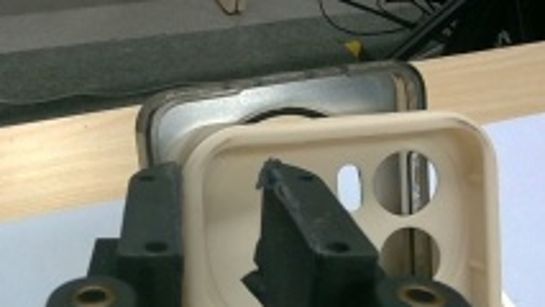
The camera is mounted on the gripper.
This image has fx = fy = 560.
**Question:** Give me the range from the camera to the cream phone case seen at [229, 223]. Spell it out.
**Answer:** Twelve centimetres

**Question:** What distance is point [303, 47] from the camera at? Spell it out.
**Answer:** One hundred sixty-eight centimetres

**Question:** How far into the scene is point [459, 195], counting from the camera? Spell it out.
**Answer:** Sixteen centimetres

**Question:** please estimate depth for point [139, 6]
Spell it out.
**Answer:** One hundred seventy-two centimetres

**Question:** Estimate depth: point [170, 280]. Spell it out.
**Answer:** Seven centimetres

**Question:** Give me the range from the camera to point [249, 24]. Spell it out.
**Answer:** One hundred seventy-three centimetres

**Question:** Need to know if point [525, 292] is further from the camera than point [185, 93]. Write 1 for yes and 0 for no.
**Answer:** 1

**Question:** Please give distance of point [459, 195] from point [185, 93]. Spell it out.
**Answer:** Eight centimetres

